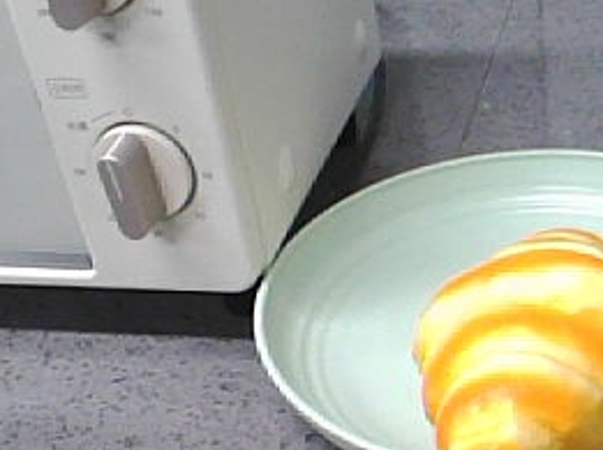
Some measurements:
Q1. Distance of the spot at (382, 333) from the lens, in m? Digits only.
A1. 0.418

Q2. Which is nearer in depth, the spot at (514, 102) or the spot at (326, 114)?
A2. spot at (326, 114)

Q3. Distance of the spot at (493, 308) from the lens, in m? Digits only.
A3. 0.327

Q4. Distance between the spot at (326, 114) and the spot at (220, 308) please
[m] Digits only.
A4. 0.094

